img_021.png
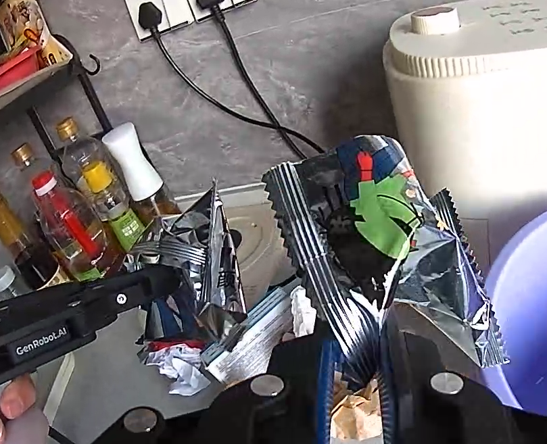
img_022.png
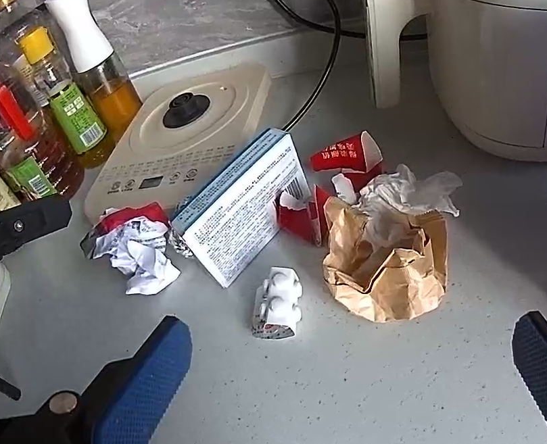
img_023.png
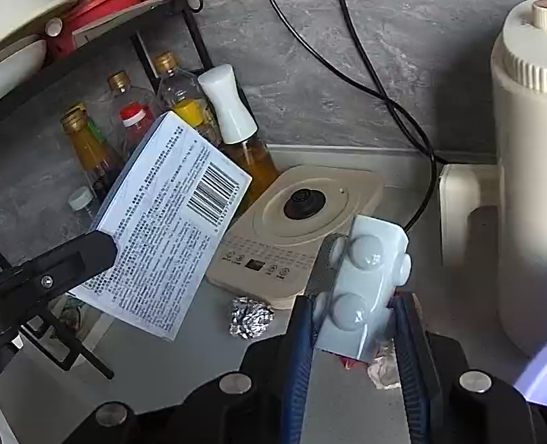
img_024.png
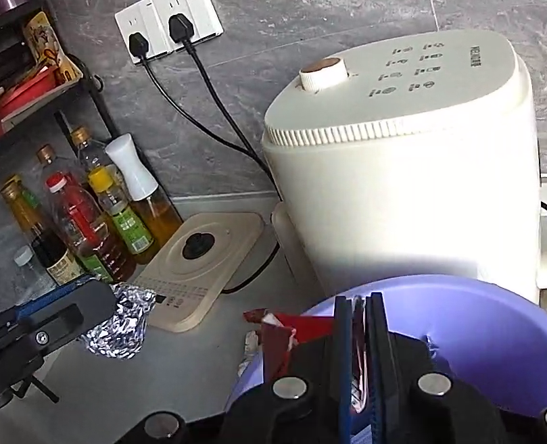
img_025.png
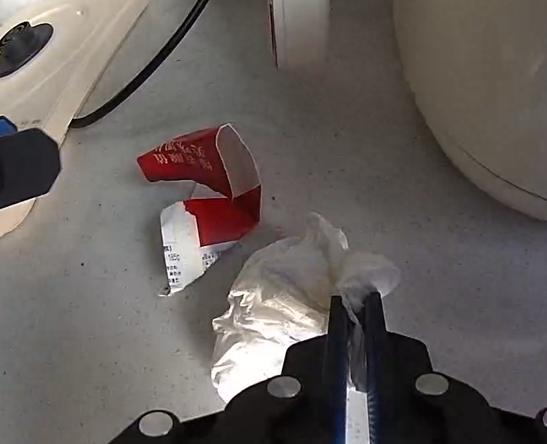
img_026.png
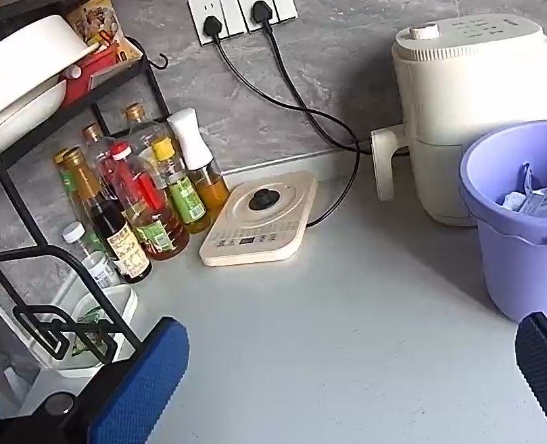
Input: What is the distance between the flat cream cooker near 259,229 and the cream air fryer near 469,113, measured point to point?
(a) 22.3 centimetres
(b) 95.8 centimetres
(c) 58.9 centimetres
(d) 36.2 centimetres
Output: d
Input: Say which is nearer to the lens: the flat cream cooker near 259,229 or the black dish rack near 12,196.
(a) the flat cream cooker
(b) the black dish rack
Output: b
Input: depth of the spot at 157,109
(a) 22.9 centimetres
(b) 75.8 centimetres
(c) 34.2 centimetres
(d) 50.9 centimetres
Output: b
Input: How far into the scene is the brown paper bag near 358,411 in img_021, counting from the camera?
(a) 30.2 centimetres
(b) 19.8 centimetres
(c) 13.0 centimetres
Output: a
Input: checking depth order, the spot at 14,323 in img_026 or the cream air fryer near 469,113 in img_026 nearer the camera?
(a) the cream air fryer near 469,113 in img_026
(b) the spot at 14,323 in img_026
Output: a
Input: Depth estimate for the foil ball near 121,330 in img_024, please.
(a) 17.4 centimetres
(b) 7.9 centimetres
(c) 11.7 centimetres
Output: a
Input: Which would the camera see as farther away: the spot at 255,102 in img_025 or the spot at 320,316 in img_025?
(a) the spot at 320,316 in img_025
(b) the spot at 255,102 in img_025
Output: b
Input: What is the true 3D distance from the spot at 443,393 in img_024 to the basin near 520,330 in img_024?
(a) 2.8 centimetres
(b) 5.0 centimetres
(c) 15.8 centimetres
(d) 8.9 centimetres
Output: c
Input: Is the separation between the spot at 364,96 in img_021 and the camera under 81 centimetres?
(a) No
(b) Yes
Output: b
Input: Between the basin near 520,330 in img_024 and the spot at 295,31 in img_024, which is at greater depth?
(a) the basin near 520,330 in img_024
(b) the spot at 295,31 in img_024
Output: b
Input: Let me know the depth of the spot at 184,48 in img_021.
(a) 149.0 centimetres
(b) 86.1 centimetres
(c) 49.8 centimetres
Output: c
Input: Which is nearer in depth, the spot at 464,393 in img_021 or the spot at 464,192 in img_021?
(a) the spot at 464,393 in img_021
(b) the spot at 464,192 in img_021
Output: a
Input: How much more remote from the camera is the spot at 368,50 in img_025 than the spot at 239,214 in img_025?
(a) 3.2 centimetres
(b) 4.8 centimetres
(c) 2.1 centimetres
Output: b
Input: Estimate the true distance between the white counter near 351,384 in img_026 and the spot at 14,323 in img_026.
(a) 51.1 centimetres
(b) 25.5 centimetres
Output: a
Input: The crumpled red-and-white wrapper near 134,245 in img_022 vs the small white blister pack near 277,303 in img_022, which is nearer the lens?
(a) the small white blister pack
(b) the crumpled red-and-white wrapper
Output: a
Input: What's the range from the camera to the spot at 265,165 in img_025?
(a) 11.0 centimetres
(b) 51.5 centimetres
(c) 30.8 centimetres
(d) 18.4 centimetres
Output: d
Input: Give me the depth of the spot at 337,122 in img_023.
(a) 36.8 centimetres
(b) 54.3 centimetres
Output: b
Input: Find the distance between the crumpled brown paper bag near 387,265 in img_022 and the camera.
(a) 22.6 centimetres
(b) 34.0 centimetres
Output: a
